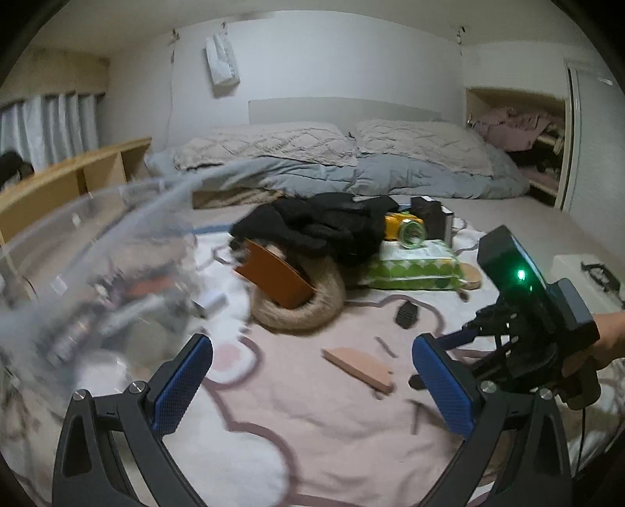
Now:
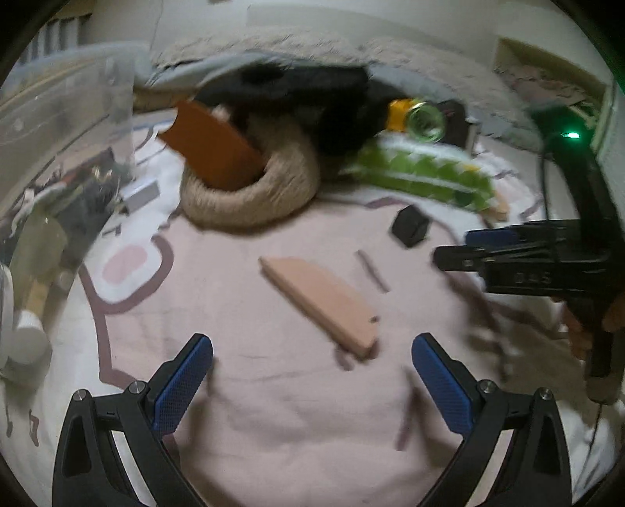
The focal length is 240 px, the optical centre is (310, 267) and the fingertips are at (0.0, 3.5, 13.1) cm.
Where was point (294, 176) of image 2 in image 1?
[334, 296]
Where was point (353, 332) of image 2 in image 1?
[380, 380]
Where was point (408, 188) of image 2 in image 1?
[403, 287]
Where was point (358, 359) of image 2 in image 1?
[384, 393]
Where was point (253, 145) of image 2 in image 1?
[304, 277]
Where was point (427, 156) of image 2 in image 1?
[414, 261]
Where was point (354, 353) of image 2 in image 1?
[382, 391]
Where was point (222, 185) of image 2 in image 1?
[288, 305]
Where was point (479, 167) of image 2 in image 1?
[452, 257]
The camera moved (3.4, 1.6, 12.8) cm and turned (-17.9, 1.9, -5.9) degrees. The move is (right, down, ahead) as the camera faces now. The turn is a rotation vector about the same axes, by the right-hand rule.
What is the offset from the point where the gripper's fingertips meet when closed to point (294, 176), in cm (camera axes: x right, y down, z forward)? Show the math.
In image 1: (334, 296)
Lens distortion: too large to triangulate
Depth by eye ≈ 18.3 cm
Right of the camera ≈ -1.2 cm
Down from the camera ≈ -7.3 cm
From the fingertips = (right, down, depth) - fingertips = (-1.2, -7.3, 18.3) - (0.0, 3.5, 13.1) = (-1.2, -10.8, 5.2) cm
Between the fingers? no
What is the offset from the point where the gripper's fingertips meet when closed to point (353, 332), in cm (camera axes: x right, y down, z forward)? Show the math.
In image 1: (380, 380)
Lens distortion: too large to triangulate
Depth by eye ≈ 12.5 cm
Right of the camera = (x - centre x) * depth / focal length = (353 - 310) * 12.5 / 240 = 2.2 cm
Down from the camera = (y - centre y) * depth / focal length = (332 - 267) * 12.5 / 240 = 3.4 cm
From the fingertips = (right, down, depth) - fingertips = (2.2, 3.4, 12.5) - (0.0, 3.5, 13.1) = (2.2, -0.1, -0.6) cm
Between the fingers? maybe
